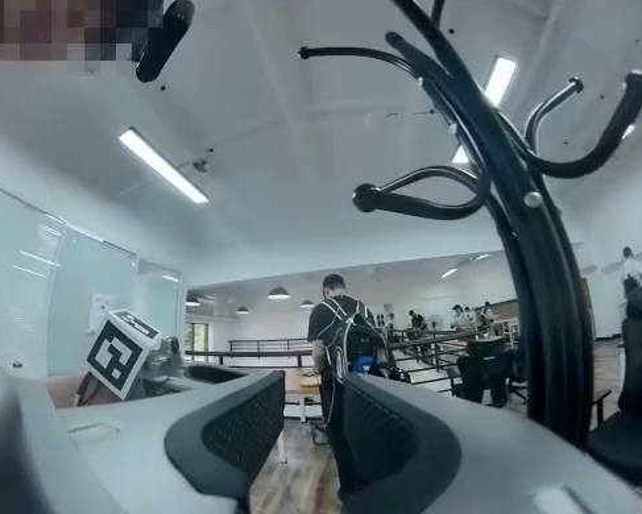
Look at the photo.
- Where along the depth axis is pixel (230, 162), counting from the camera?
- 262.9cm
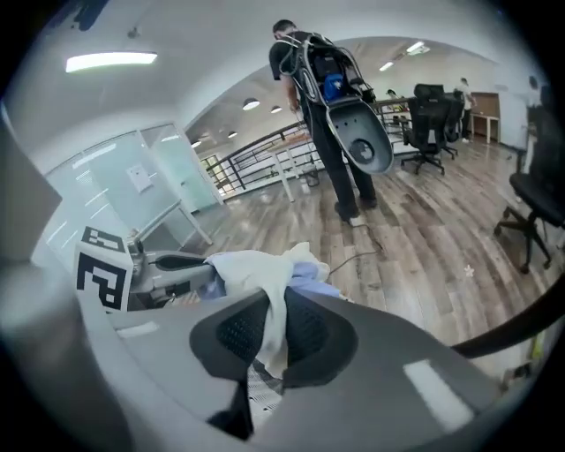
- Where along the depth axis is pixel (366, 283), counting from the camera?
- 65.9cm
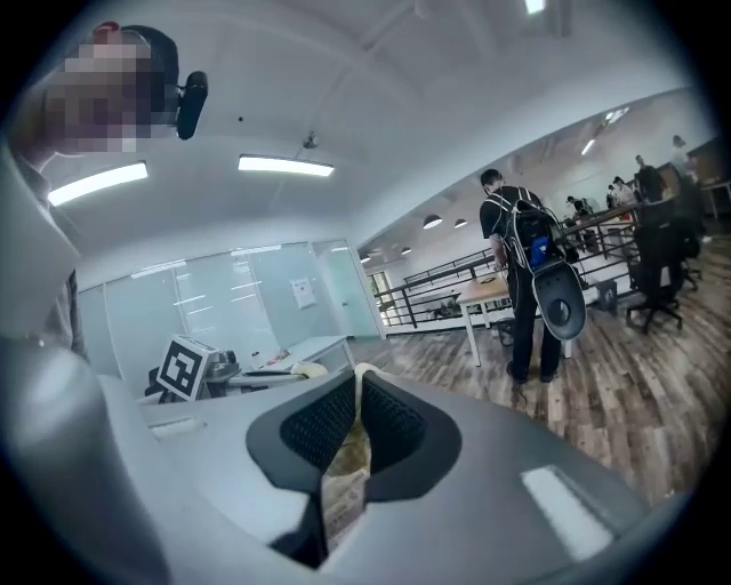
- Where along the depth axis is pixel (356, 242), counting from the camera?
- 362.9cm
